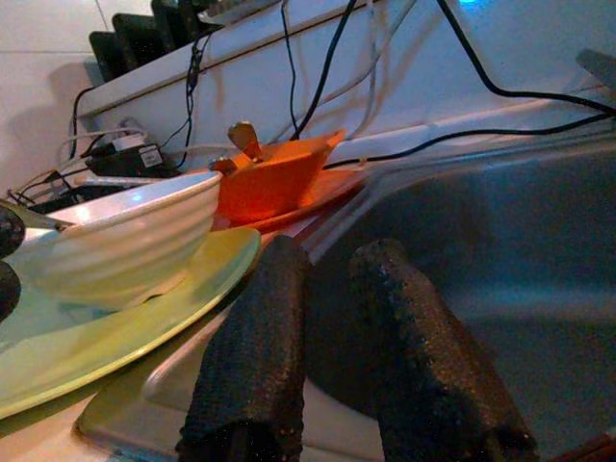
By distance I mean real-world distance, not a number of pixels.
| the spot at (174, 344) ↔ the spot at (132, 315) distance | 55 mm |
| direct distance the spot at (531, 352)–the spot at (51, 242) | 391 mm |
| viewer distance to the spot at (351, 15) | 470 mm |
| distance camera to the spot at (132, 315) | 238 mm |
